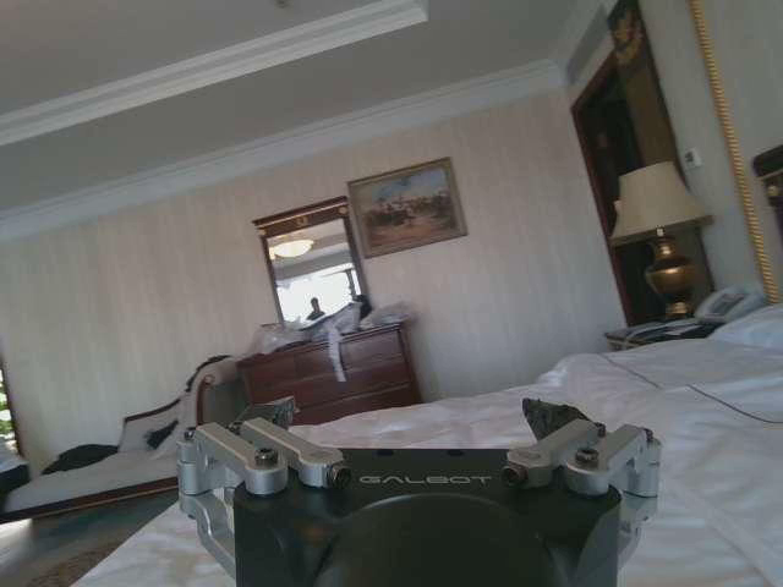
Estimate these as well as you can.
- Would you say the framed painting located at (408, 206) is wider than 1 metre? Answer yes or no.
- no
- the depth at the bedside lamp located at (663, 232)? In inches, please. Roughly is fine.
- about 87 inches
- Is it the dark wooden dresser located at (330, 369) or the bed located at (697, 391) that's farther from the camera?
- the dark wooden dresser
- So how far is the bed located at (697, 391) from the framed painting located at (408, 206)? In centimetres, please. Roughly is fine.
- about 295 centimetres
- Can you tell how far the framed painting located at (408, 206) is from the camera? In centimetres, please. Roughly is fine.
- about 367 centimetres
